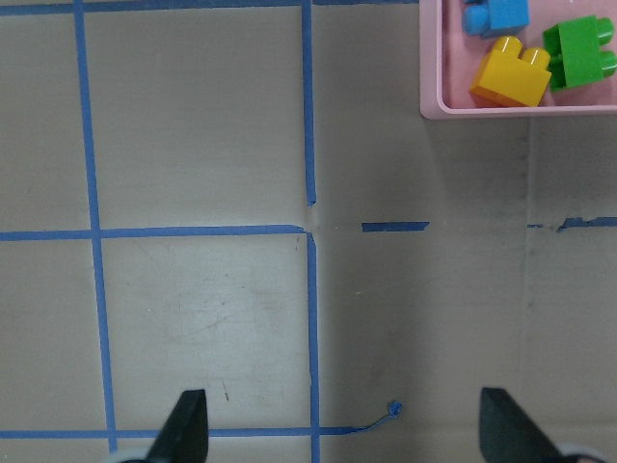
Question: The surface at (x=169, y=104) from the surface at (x=575, y=439), distance? Use inches.
Answer: ~23.7 in

Question: What's the distance to the surface at (x=373, y=27) from the camera position? Use inches.
Answer: ~18.4 in

Question: Estimate the distance from the camera to the surface at (x=448, y=394). Use inches.
Answer: ~20.4 in

Question: Estimate depth: the surface at (x=169, y=104). Use inches.
Answer: ~18.9 in

Question: Any idea how far the surface at (x=448, y=394) is from the surface at (x=373, y=27)? Use inches.
Answer: ~16.4 in

